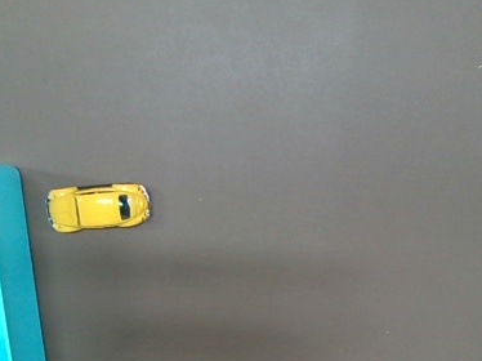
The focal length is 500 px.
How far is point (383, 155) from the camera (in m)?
0.540
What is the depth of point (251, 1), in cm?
50.7
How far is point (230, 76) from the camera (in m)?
0.523
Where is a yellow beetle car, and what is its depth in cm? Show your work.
Position in the image: (106, 205)
Edge pixels: (48, 211), (149, 203)
Apparent size = sqrt((149 - 48)**2 + (211 - 203)**2) = 101 px
Actual size ~ 10.9 cm
Distance from the camera = focal length * actual size / apparent size = 500 * 10.9 / 101 = 54.0 cm
